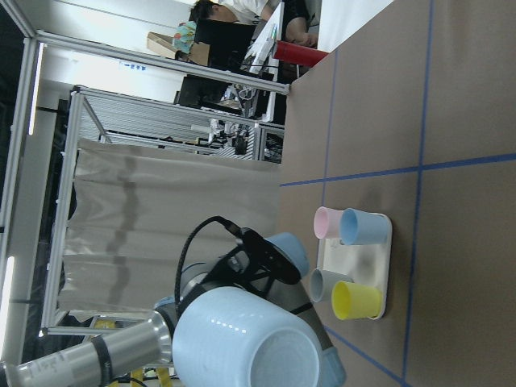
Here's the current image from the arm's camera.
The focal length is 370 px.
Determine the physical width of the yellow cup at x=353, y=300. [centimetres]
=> approximately 6.4 centimetres
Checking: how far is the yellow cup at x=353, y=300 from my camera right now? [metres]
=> approximately 0.721 metres
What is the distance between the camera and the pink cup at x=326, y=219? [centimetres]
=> approximately 85.6 centimetres
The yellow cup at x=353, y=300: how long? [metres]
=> approximately 0.098 metres
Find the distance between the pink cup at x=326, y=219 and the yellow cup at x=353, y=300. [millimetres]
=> approximately 200 millimetres
